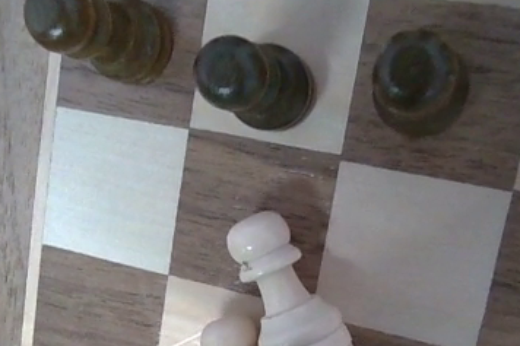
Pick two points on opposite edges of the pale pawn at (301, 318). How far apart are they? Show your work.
Real size: about 1.4 cm
Edge pixels: (260, 334), (333, 307)
Apparent size = sqrt((333 - 260)^2 + (334 - 307)^2) = 78 px
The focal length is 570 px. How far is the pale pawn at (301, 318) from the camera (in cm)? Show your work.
Distance = focal length * real size / apparent size = 570 * 1.4 / 78 = 10.2 cm
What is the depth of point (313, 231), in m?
0.108
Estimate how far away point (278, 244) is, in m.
0.101
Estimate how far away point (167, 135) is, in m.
0.113
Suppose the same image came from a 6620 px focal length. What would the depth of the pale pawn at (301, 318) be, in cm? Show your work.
Distance = focal length * real size / apparent size = 6620 * 1.4 / 78 = 118.8 cm
